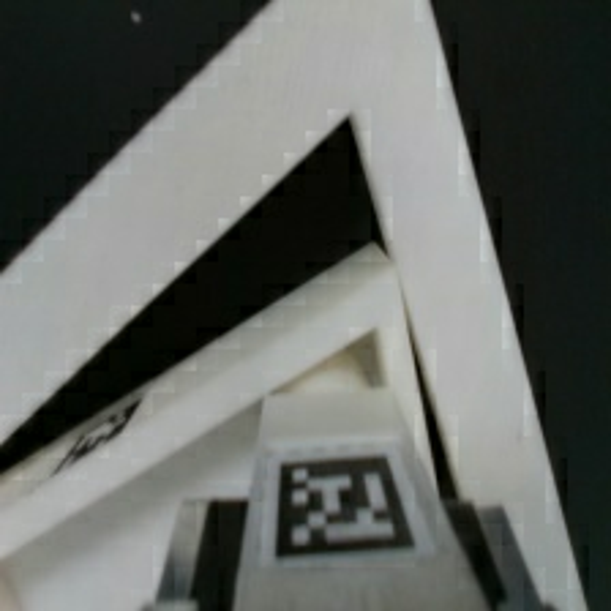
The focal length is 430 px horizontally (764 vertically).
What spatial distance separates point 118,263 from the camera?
10.2 cm

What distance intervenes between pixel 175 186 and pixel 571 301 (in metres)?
0.113

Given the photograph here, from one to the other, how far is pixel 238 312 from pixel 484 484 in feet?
0.241

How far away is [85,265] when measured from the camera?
102 mm

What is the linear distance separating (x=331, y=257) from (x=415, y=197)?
0.037 m

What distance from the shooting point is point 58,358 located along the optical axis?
0.106 m

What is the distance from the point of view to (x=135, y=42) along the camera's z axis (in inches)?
4.89

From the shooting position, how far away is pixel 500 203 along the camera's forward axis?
0.411 feet

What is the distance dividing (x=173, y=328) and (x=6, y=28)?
2.68 inches

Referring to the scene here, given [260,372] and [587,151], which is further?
[587,151]

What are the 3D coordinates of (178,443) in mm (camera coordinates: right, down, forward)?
(-32, 20, 105)

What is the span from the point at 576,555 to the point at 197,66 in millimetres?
145

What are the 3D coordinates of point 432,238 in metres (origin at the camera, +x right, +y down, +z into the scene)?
(0.028, -0.008, 0.098)

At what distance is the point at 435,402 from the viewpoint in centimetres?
10.5

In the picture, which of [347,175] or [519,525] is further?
[347,175]

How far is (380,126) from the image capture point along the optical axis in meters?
0.096

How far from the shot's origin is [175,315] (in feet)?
0.438

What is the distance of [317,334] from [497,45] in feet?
0.238

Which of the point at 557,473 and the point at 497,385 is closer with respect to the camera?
the point at 497,385

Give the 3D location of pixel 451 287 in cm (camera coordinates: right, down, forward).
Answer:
(3.3, -0.2, 10.0)

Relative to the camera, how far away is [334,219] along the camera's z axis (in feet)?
0.420
